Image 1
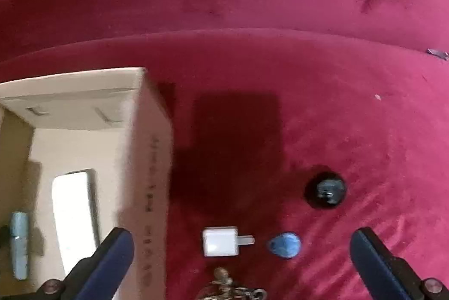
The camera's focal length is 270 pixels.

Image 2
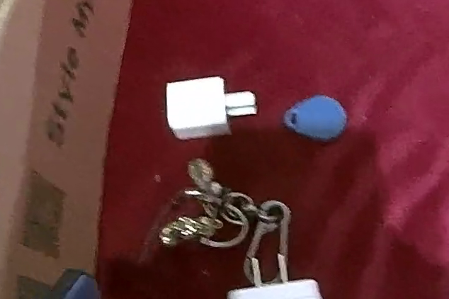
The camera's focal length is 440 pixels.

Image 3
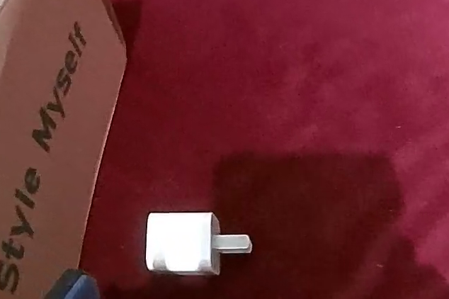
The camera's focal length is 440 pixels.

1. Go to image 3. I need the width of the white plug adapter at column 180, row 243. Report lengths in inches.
1.1 in
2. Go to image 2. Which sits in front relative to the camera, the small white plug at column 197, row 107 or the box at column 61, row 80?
The box
